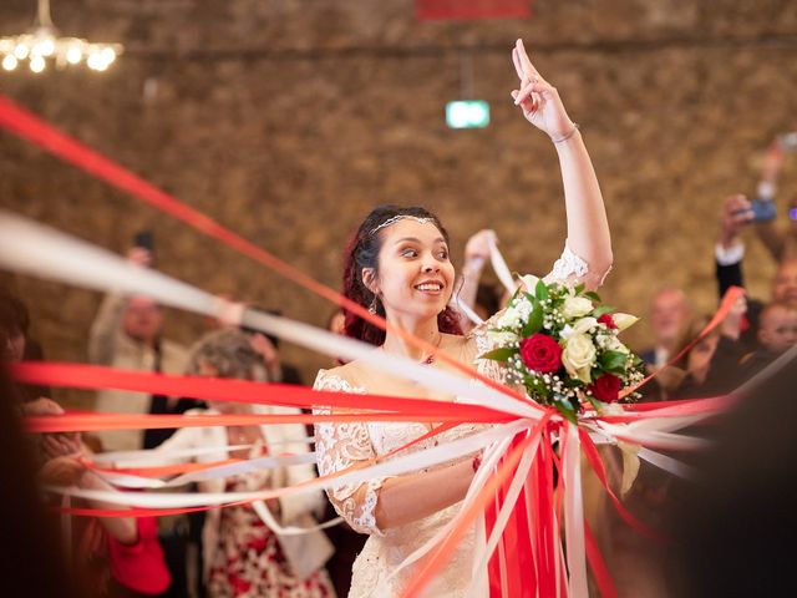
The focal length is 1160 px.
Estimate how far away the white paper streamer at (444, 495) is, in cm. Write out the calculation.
Opposite edges: (513, 458), (403, 597)
Physical size ≈ 39.7 cm
Size in the image = √((513 − 403)² + (597 − 458)²) = 177 px
Distance from the camera = focal length × physical size ÷ size in the image = 1160 × 39.7 ÷ 177 = 260.2 cm
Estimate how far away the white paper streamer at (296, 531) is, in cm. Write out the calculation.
Opposite edges: (251, 503), (341, 523)
Physical size ≈ 36.6 cm
Size in the image = √((341 − 251)² + (523 − 503)²) = 92 px
Distance from the camera = focal length × physical size ÷ size in the image = 1160 × 36.6 ÷ 92 = 461.5 cm
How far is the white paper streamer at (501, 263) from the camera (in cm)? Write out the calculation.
Opposite edges: (489, 240), (513, 293)
Physical size ≈ 19.1 cm
Size in the image = √((513 − 489)² + (293 − 240)²) = 58 px
Distance from the camera = focal length × physical size ÷ size in the image = 1160 × 19.1 ÷ 58 = 382.0 cm
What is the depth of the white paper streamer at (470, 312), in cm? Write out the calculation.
Opposite edges: (454, 297), (481, 325)
Physical size ≈ 10.9 cm
Size in the image = √((481 − 454)² + (325 − 297)²) = 39 px
Distance from the camera = focal length × physical size ÷ size in the image = 1160 × 10.9 ÷ 39 = 324.2 cm
